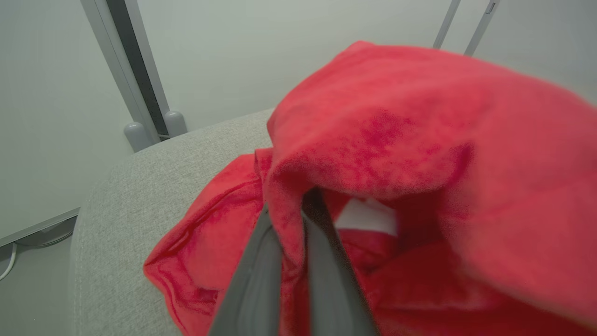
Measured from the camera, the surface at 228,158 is 24 cm away.
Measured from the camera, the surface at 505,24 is 72 cm away.
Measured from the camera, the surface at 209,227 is 13 cm away.
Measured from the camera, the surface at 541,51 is 65 cm away.
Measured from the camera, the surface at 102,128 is 44 cm away.
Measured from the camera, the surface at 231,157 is 24 cm away.
